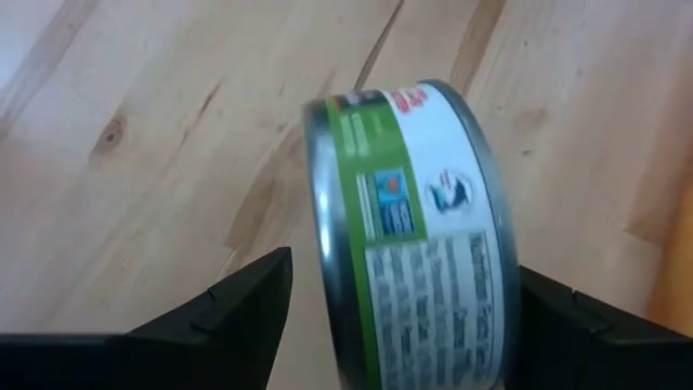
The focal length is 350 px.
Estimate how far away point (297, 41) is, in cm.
15.4
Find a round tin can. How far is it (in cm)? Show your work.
Pixel: (417, 244)
Opposite edges: (321, 255), (510, 226)
Size in pixels = √((510 − 321)² + (255 − 226)²) = 191 px
Real size ≈ 3.8 cm
Depth = focal length × real size / size in pixels = 350 × 3.8 / 191 = 7.0 cm
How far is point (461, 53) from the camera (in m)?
0.16
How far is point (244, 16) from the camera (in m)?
0.15
